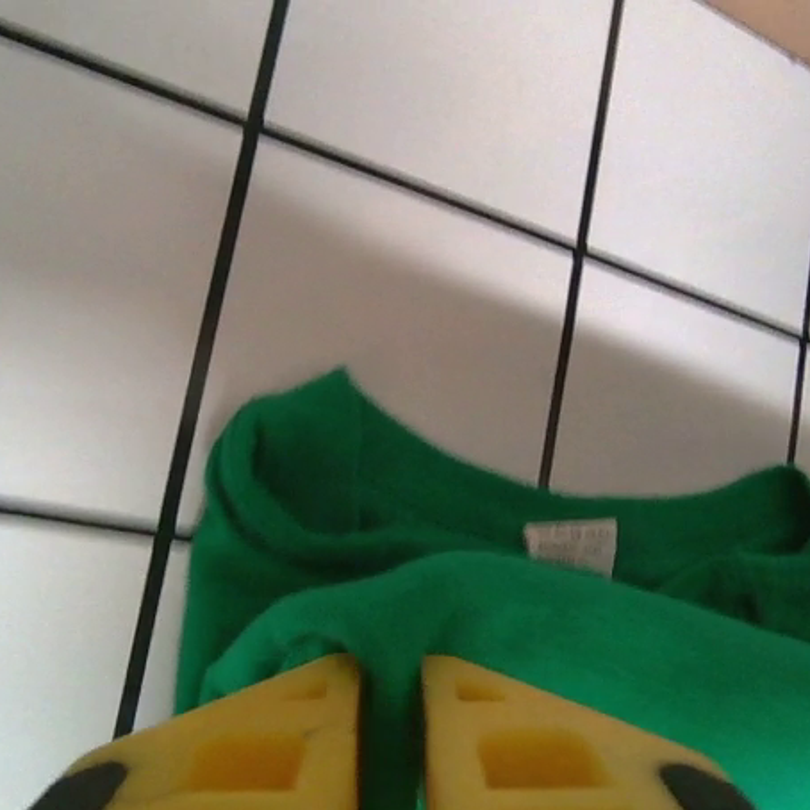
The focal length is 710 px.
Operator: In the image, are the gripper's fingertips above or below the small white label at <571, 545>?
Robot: Below.
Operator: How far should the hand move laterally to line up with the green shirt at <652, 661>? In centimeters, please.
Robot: Right 4.7 cm.
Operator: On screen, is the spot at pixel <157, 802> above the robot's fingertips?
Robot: No.
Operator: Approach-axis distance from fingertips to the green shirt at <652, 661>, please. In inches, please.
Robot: 1.0 in.
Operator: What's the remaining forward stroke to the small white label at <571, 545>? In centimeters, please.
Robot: 9.5 cm.
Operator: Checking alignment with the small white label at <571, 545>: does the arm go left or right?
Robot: Right.
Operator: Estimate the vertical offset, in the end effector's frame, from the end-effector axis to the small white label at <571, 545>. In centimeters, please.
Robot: Down 4.4 cm.
